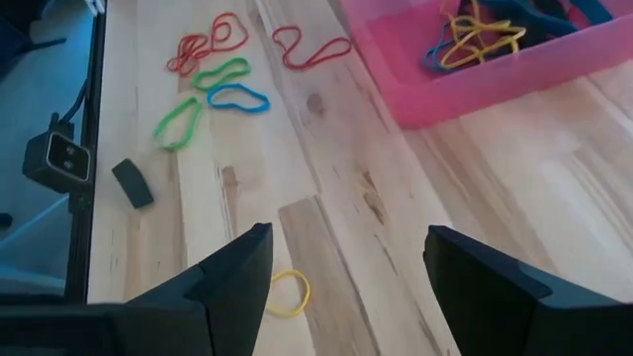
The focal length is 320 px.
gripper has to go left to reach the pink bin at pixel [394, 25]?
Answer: no
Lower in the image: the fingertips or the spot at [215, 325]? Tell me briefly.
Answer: The spot at [215, 325] is lower in the image.
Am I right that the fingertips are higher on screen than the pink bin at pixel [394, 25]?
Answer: No.
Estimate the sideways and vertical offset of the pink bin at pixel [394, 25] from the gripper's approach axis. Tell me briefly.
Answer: Move the gripper 7.3 centimeters right and 9.3 centimeters up.
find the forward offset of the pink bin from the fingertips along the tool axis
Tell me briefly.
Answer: 31.7 centimeters more.
